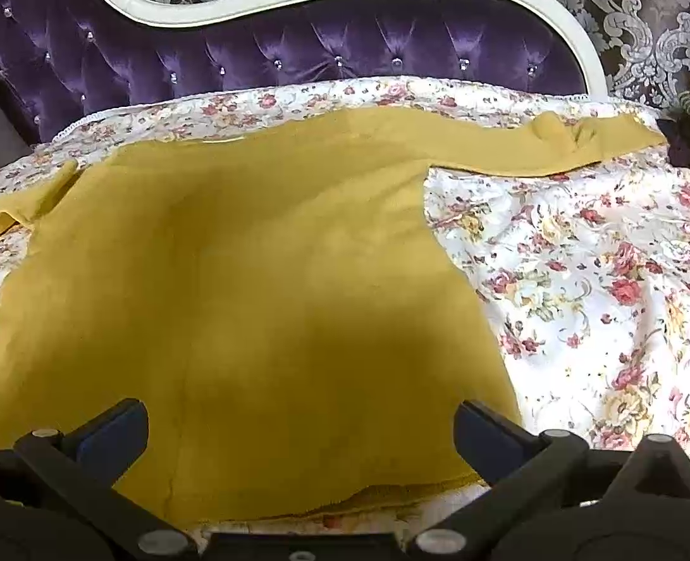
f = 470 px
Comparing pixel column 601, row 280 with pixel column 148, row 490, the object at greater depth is pixel column 601, row 280.
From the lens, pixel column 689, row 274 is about 31.6 centimeters away.
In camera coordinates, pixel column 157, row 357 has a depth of 29.0 centimeters.
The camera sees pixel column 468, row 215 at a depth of 36.1 centimeters.
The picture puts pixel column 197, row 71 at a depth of 71.1 centimeters.
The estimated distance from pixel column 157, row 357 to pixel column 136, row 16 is 70.2 centimeters.
